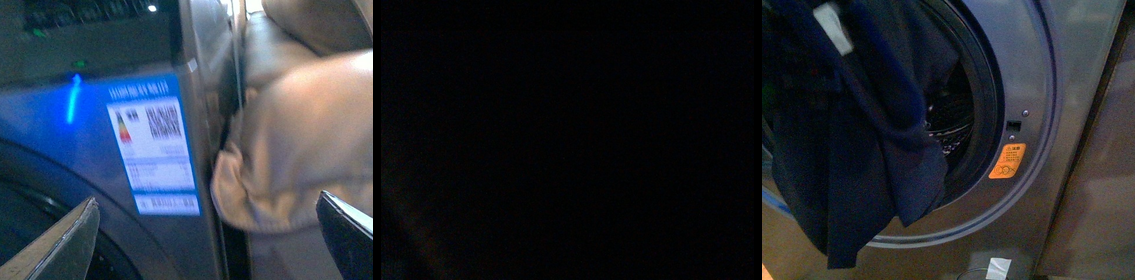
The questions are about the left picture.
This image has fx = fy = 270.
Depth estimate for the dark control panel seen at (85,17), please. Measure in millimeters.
roughly 227 millimeters
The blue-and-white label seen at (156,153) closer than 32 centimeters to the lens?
yes
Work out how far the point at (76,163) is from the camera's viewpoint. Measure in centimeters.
roughly 26.1 centimeters
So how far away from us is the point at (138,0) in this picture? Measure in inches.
roughly 8.4 inches
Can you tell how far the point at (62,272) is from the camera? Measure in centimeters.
roughly 7.3 centimeters
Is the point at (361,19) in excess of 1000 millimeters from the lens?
no
